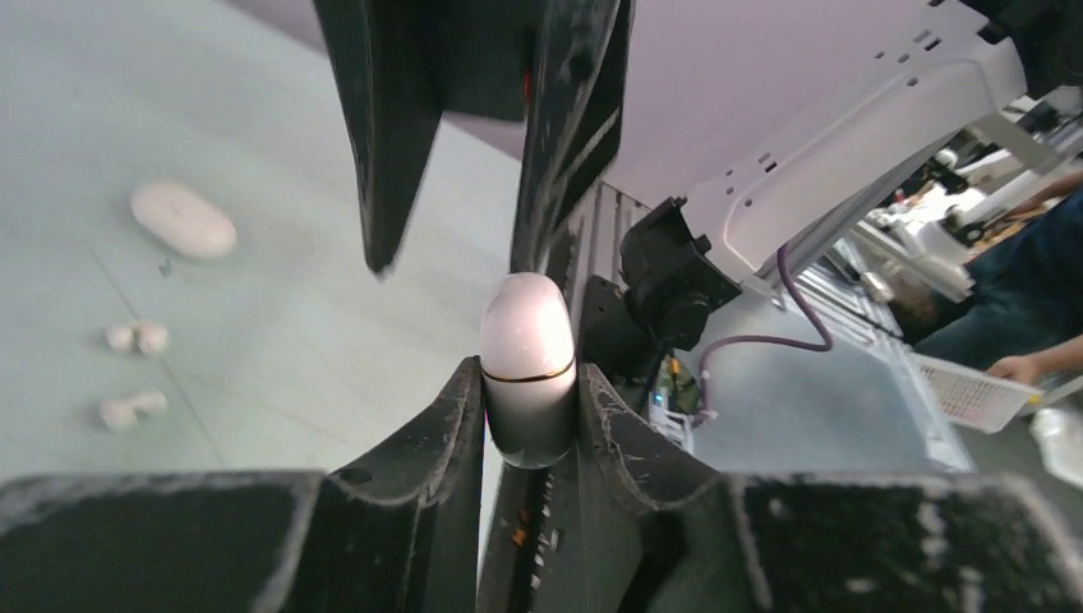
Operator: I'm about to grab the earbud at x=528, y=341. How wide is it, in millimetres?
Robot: Around 22 millimetres
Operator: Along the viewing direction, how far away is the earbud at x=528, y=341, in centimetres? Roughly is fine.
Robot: Around 12 centimetres
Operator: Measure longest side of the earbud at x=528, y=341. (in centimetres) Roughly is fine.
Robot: Around 5 centimetres
